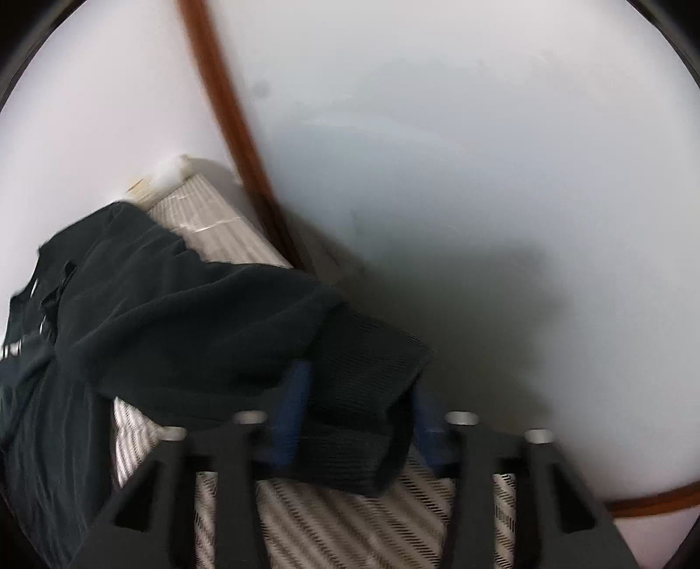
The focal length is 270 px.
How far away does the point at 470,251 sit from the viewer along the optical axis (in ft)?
0.663

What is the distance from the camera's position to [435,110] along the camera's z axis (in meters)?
0.149

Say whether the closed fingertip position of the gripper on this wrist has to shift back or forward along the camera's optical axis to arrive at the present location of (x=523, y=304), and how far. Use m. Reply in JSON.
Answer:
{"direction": "forward", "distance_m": 0.052}

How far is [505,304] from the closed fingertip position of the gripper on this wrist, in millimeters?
146

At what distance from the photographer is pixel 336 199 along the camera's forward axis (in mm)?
329

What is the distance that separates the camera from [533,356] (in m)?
0.195

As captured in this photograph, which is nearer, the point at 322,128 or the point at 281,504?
the point at 281,504

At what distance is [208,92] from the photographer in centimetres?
33.2

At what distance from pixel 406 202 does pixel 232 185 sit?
434 mm

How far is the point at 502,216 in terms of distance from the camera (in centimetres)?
16.1

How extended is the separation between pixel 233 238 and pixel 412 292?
20.0cm

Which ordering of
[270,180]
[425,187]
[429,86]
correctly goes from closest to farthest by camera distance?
[429,86]
[425,187]
[270,180]

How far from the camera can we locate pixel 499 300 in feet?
0.659

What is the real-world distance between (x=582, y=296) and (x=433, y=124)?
0.518 ft

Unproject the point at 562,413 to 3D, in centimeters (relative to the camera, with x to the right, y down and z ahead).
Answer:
(20.2, 10.9, 18.7)

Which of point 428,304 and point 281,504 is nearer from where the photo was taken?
point 281,504

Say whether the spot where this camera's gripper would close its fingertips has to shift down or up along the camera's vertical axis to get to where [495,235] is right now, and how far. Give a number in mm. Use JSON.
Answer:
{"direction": "up", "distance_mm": 85}

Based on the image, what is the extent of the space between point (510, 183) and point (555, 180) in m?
0.034

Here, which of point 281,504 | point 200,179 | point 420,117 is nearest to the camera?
point 281,504

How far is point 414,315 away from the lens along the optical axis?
1.084 feet

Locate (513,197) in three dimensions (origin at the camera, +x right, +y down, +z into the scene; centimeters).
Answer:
(10.3, -6.7, 14.4)

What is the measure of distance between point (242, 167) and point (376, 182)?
14.21 inches

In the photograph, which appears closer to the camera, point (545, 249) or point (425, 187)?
point (545, 249)

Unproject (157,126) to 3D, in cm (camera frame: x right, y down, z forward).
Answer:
(-37.4, -33.2, 32.7)

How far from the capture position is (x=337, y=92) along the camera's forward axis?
0.679 feet

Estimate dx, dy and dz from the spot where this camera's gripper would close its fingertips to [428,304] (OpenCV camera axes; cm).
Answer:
(8.1, -3.3, 16.3)
